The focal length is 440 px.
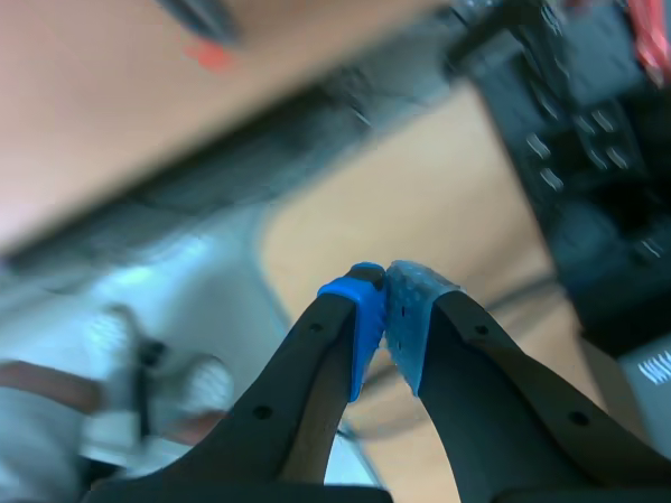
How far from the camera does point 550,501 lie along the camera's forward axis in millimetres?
45

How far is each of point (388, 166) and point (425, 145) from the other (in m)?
0.037

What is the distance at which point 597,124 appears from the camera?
36.1cm

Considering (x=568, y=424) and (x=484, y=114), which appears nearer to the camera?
(x=568, y=424)

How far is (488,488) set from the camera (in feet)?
0.254

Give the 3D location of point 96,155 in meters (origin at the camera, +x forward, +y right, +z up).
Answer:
(0.407, -0.218, 0.088)

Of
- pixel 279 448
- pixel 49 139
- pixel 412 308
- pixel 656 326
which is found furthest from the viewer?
pixel 49 139

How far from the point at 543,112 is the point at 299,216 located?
229 millimetres

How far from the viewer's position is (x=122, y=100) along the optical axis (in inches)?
15.77

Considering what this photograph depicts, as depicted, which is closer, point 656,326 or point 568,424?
point 568,424

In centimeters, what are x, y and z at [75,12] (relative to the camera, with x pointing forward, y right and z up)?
(38.9, -22.4, 20.6)

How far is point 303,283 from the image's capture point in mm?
411

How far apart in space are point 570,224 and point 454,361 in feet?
1.146

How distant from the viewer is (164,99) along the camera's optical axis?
40.1 cm

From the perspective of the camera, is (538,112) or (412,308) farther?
(538,112)

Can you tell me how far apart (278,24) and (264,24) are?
0.038 ft

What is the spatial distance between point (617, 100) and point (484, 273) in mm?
179

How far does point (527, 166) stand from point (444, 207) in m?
0.080

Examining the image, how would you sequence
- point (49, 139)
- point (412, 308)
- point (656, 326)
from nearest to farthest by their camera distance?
point (412, 308), point (656, 326), point (49, 139)

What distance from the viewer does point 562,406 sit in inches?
2.63

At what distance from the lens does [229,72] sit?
39.8 centimetres

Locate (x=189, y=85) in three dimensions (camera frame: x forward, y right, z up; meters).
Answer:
(0.400, -0.130, 0.148)

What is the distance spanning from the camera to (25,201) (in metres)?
0.410
